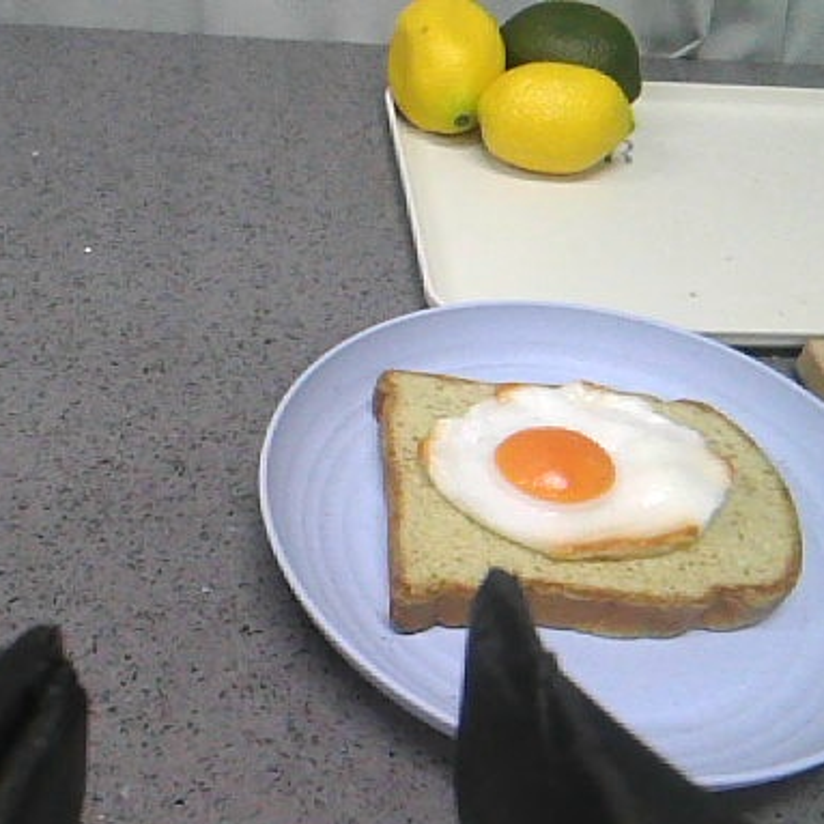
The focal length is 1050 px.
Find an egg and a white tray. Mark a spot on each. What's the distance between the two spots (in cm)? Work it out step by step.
Egg: pixel (575, 472), depth ≈ 35.7 cm
White tray: pixel (756, 216), depth ≈ 56.8 cm
Gap in the image plane ≈ 20.4 cm
Depth gap = 56.8 - 35.7 = 21.1 cm
Distance = √(gap in the image plane² + depth gap²) = √(20.4² + 21.1²) = 29.3 cm
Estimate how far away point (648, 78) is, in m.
0.704
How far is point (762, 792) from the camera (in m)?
0.317
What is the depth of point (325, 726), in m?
0.323
